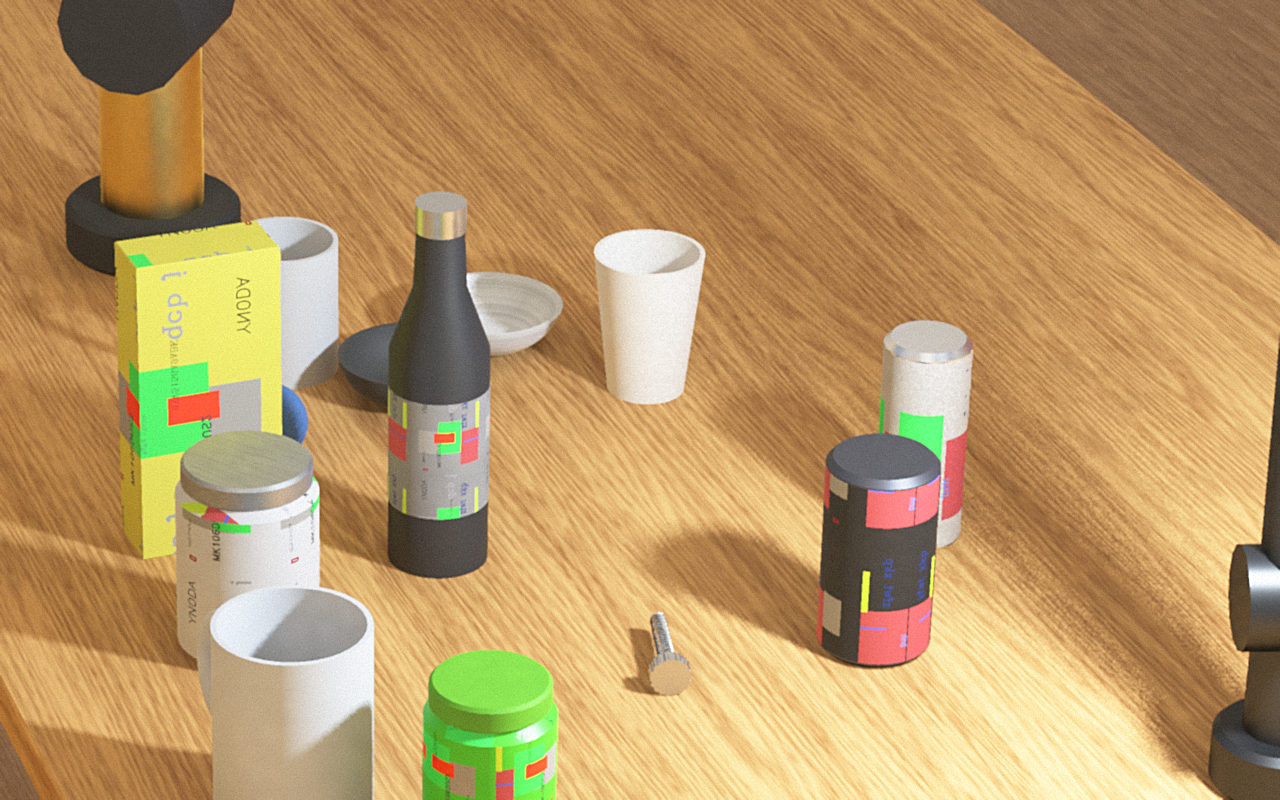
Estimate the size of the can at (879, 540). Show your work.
Physical span ≈ 13.4 cm
Opposite edges: (872, 667), (885, 434)
Span in the image = sqrt((885 - 872)^2 + (667 - 434)^2) = 233 px
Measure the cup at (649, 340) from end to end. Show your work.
Physical span ≈ 11.3 cm
Opposite edges: (649, 229), (649, 403)
Span in the image = 403 - 229 = 174 px
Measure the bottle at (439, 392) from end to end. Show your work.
Physical span ≈ 23.7 cm
Opposite edges: (439, 192), (439, 578)
Span in the image = 578 - 192 = 386 px
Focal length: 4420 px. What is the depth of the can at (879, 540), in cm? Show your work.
Distance from the camera = focal length * physical span / span in the image = 4420 * 13.4 / 233 = 254.2 cm
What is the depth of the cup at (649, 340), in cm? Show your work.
Distance from the camera = focal length * physical span / span in the image = 4420 * 11.3 / 174 = 287.0 cm
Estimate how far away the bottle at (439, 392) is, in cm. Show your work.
Distance from the camera = focal length * physical span / span in the image = 4420 * 23.7 / 386 = 271.4 cm
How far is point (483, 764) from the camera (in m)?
2.283
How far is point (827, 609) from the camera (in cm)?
253.7
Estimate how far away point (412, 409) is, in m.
2.574
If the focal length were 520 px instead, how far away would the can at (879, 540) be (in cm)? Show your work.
Distance from the camera = focal length * physical span / span in the image = 520 * 13.4 / 233 = 29.9 cm
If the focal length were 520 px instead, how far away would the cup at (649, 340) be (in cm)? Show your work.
Distance from the camera = focal length * physical span / span in the image = 520 * 11.3 / 174 = 33.8 cm
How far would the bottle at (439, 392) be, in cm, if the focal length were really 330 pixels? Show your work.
Distance from the camera = focal length * physical span / span in the image = 330 * 23.7 / 386 = 20.3 cm
